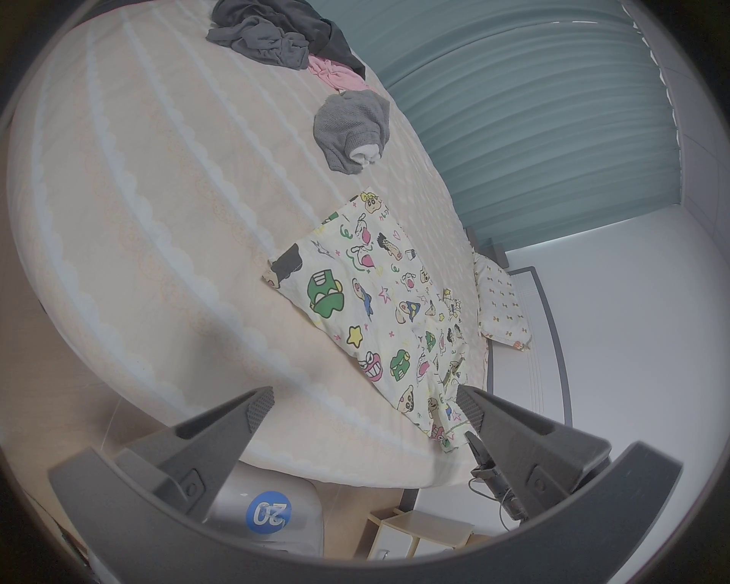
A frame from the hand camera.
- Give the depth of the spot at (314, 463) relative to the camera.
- 6.5 inches
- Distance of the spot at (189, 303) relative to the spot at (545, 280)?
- 73.9 inches
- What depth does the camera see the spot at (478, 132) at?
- 40.3 inches
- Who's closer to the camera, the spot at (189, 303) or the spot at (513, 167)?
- The spot at (189, 303)
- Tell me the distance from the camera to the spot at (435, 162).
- 51.4 inches
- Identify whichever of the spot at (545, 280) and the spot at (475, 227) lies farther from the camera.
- The spot at (475, 227)
